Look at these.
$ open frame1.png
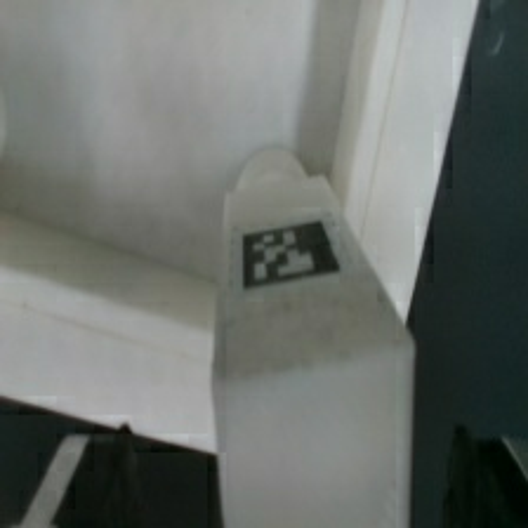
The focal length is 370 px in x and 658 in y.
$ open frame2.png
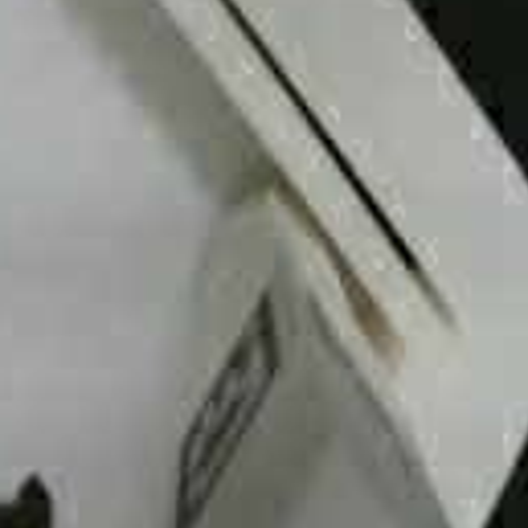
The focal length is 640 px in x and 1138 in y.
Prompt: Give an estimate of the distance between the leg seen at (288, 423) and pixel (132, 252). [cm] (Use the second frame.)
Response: 8.0cm

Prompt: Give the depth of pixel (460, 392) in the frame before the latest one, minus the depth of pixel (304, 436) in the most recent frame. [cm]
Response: 10.1cm

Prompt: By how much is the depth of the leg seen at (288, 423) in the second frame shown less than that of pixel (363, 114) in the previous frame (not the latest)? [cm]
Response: 4.0cm

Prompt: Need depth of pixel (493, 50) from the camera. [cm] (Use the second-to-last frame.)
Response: 13.9cm

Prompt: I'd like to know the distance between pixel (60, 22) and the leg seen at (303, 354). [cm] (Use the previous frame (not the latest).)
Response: 11.5cm

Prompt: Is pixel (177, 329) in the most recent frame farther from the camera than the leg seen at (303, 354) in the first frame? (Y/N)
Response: Y

